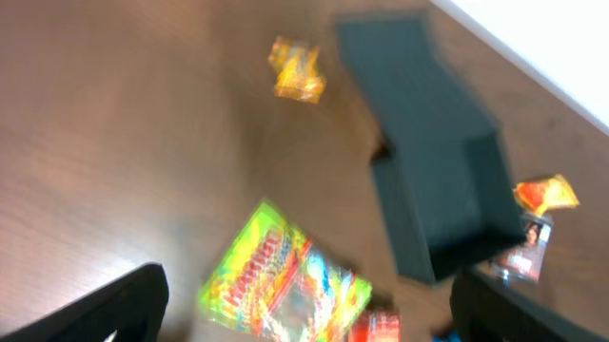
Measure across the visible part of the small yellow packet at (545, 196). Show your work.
Real size ~ 5.7 cm
Edges: (541, 180), (549, 209)
Apparent size = sqrt((549 - 541)**2 + (209 - 180)**2) = 30 px
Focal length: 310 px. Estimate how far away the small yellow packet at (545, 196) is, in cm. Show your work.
Distance = focal length * real size / apparent size = 310 * 5.7 / 30 = 58.9 cm
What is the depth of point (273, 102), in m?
0.44
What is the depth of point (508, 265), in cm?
49.7
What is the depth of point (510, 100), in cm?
59.6
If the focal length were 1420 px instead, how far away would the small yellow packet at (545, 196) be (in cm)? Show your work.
Distance = focal length * real size / apparent size = 1420 * 5.7 / 30 = 269.8 cm
